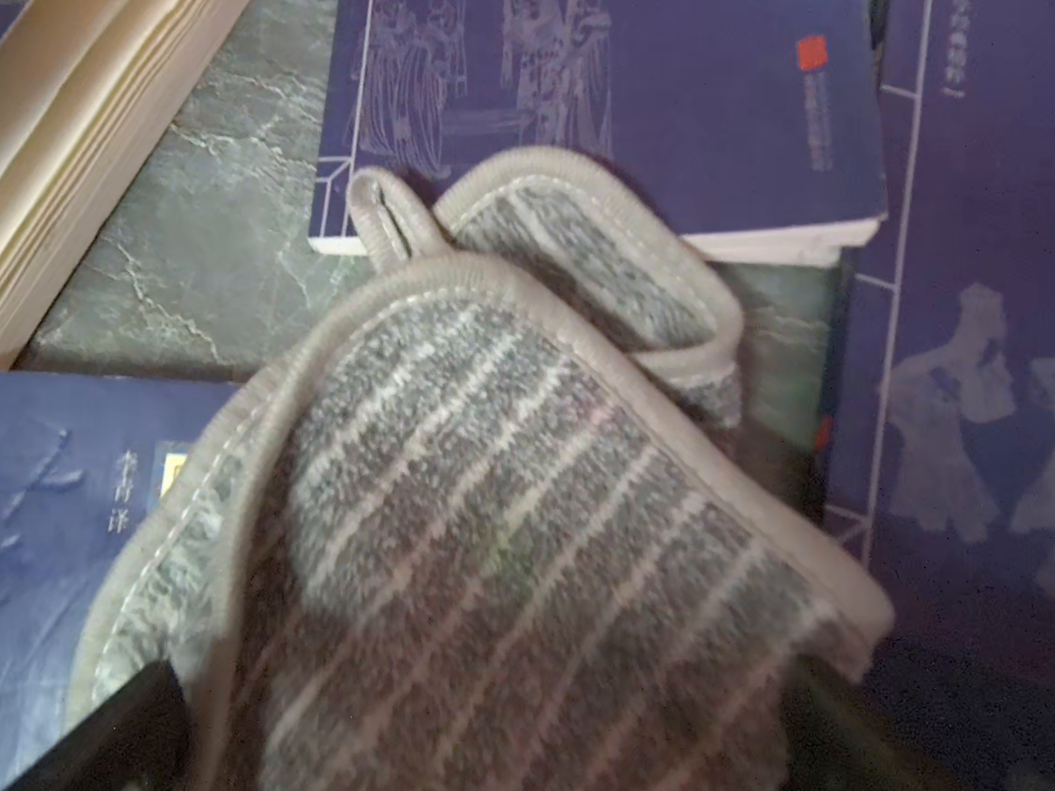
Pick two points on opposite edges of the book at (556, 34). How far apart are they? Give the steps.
True span ≈ 13.3 cm
Edges: (337, 29), (869, 43)
Span in pixels = √((869 - 337)² + (43 - 29)²) = 532 px
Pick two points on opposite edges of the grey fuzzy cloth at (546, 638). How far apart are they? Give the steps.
True span ≈ 11.5 cm
Edges: (208, 428), (779, 783)
Span in pixels = √((779 - 208)² + (783 - 428)²) = 672 px
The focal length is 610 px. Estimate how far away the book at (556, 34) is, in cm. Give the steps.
Distance from the camera = focal length · true span / span in pixels = 610 · 13.3 / 532 = 15.2 cm
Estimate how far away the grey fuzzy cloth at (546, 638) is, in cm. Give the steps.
Distance from the camera = focal length · true span / span in pixels = 610 · 11.5 / 672 = 10.4 cm
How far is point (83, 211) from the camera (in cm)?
15.5
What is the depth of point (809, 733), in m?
0.087
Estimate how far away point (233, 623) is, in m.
0.102
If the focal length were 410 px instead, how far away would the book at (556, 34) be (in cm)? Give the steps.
Distance from the camera = focal length · true span / span in pixels = 410 · 13.3 / 532 = 10.2 cm
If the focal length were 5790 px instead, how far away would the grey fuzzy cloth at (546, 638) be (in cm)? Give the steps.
Distance from the camera = focal length · true span / span in pixels = 5790 · 11.5 / 672 = 99.1 cm
